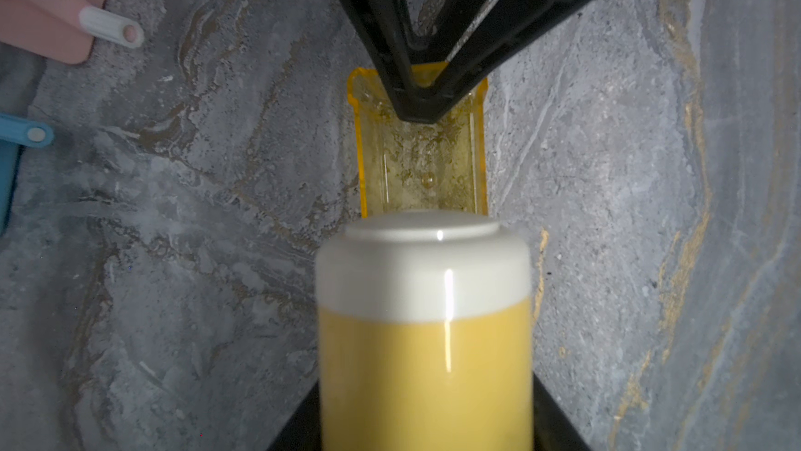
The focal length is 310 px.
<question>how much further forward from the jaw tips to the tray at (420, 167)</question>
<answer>0.062 m</answer>
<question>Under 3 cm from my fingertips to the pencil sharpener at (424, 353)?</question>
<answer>no</answer>
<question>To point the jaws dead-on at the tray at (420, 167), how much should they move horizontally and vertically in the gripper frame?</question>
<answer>left 0.005 m, up 0.041 m</answer>
